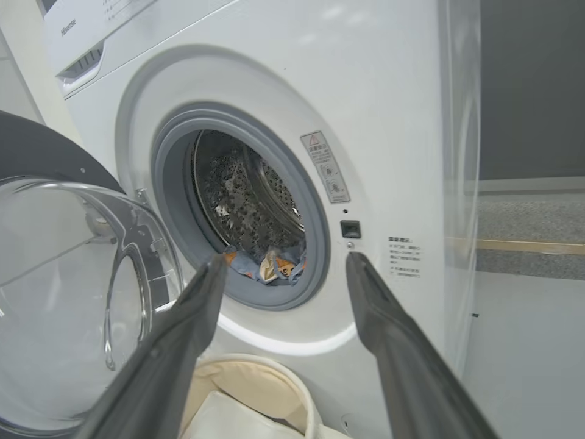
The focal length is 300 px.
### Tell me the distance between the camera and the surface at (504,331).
It's about 0.716 meters away.

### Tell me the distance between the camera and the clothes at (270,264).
I'd say 0.567 meters.

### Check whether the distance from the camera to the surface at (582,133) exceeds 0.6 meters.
yes

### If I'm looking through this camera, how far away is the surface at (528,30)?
Close to 0.918 meters.

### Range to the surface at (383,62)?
It's roughly 0.243 meters from the lens.

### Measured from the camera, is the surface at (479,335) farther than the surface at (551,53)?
no

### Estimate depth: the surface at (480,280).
It's about 0.884 meters away.

